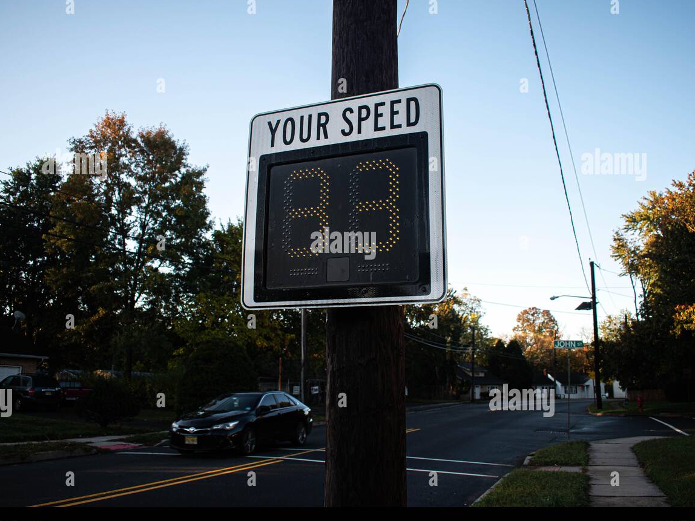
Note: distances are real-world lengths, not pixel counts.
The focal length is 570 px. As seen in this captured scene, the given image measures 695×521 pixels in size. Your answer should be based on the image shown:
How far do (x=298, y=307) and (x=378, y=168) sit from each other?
648 millimetres

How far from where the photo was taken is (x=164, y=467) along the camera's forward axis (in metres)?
11.4

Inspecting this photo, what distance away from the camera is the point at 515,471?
1082 cm

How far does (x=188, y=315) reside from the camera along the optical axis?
113 ft

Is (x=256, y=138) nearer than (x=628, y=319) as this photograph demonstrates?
Yes

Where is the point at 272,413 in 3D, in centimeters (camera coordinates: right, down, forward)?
(-203, 416, 1547)

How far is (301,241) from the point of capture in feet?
7.59

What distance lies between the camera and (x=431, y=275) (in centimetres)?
210

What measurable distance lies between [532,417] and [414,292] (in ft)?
104

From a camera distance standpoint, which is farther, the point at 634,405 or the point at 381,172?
the point at 634,405

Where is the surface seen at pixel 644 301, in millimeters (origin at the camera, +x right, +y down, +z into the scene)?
(21407, 2925, 41424)

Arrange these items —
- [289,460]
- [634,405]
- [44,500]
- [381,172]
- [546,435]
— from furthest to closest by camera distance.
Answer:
1. [634,405]
2. [546,435]
3. [289,460]
4. [44,500]
5. [381,172]

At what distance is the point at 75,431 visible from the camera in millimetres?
17680

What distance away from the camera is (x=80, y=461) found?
12374 millimetres

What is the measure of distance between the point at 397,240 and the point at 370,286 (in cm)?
20

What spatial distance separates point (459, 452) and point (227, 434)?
6106 mm

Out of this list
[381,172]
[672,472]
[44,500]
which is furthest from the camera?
[672,472]

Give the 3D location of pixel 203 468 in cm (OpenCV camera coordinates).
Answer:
(-292, 419, 1147)

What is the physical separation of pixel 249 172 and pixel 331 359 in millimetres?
909

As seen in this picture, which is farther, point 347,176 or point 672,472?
point 672,472

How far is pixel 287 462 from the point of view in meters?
12.6

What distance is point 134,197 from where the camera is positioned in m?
33.7

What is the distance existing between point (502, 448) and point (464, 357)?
64.9m
